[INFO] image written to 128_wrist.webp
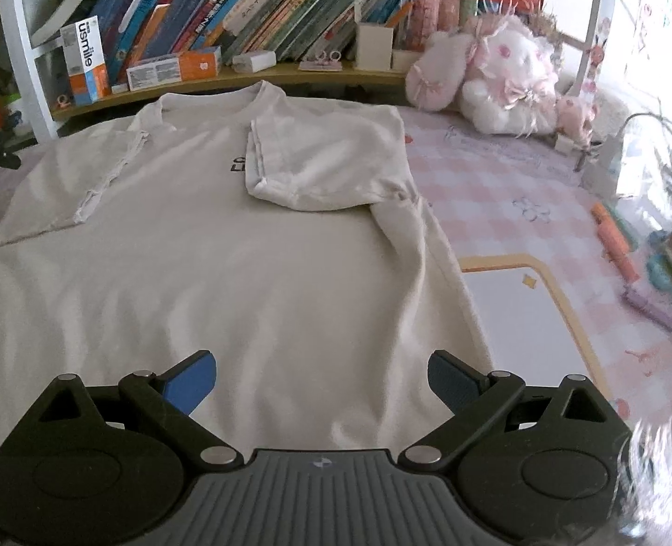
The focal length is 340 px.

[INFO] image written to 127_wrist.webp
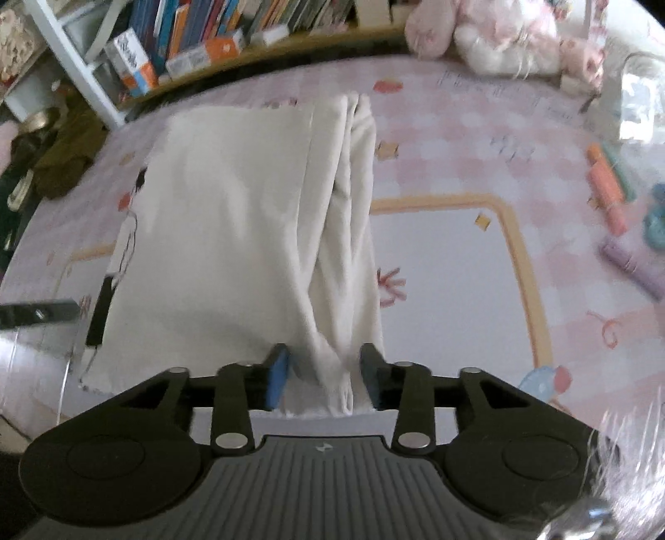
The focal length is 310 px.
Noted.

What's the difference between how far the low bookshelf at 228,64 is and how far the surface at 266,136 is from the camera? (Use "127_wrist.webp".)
18.5 centimeters
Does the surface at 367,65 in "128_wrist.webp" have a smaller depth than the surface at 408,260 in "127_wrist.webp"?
No
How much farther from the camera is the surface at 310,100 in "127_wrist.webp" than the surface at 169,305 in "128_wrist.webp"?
13.5 centimeters
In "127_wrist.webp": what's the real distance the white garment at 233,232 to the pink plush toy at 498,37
39.2 centimeters
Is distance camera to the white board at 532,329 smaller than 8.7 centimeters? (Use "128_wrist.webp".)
No
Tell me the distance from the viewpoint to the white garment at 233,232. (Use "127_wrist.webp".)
20.4 centimeters
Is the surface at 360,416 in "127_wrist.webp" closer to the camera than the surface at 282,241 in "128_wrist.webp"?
Yes
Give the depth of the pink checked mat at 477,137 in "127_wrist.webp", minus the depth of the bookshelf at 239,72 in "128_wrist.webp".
-18.9 centimeters
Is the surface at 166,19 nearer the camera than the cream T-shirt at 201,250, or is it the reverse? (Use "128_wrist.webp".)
The cream T-shirt at 201,250
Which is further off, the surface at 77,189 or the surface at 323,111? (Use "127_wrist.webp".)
The surface at 77,189
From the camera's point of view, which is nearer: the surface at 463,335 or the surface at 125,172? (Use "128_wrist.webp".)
The surface at 463,335
